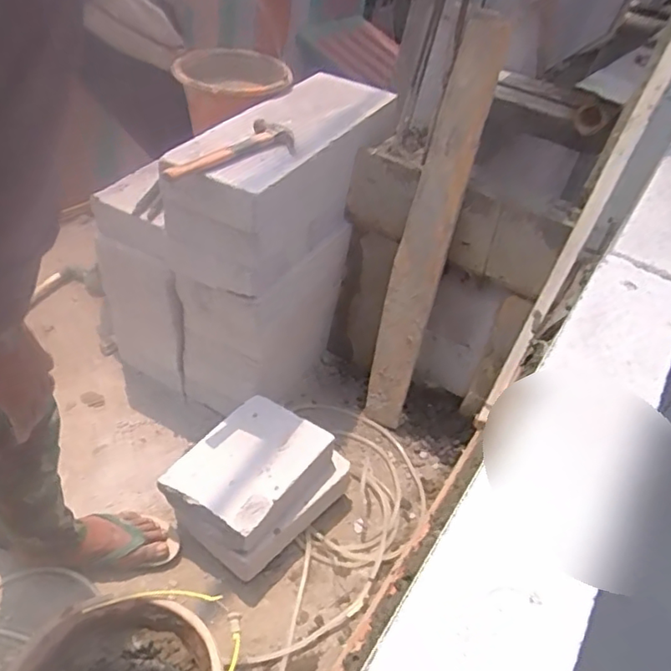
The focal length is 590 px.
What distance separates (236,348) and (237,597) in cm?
47.8

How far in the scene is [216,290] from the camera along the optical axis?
1.129 m

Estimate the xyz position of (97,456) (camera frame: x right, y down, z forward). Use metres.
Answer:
(-0.524, 0.265, 1.233)

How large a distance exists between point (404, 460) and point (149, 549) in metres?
0.605

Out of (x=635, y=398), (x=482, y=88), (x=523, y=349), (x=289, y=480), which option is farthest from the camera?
(x=482, y=88)

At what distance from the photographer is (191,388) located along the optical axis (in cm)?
139.5

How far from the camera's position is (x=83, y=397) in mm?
1383

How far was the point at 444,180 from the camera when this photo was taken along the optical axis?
124.2 cm

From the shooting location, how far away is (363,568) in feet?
3.671

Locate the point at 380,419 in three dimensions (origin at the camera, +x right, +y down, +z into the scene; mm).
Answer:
(103, 204, 1422)

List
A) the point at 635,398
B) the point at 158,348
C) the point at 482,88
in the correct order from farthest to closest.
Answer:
the point at 158,348 → the point at 482,88 → the point at 635,398

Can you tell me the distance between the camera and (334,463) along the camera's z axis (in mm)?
1212

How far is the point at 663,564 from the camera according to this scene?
1.546m

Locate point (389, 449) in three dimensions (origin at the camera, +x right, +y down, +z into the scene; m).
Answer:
(0.121, 0.267, 1.376)

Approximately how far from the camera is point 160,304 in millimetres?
1273

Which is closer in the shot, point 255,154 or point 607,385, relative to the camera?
point 607,385

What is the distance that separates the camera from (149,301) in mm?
1293

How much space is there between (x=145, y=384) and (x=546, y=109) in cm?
111.2

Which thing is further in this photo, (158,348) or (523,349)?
(158,348)

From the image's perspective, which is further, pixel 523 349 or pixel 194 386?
pixel 194 386

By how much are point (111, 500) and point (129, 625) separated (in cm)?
39.8

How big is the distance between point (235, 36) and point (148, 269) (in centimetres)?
63.8

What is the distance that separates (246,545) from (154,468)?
1.156ft
